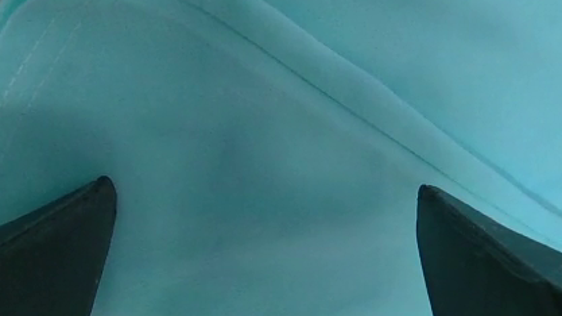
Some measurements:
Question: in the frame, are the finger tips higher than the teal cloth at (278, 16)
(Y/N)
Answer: N

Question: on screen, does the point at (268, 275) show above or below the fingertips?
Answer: below

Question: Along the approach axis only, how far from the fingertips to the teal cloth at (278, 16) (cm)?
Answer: 4.2

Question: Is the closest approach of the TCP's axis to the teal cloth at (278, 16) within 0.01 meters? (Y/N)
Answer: N

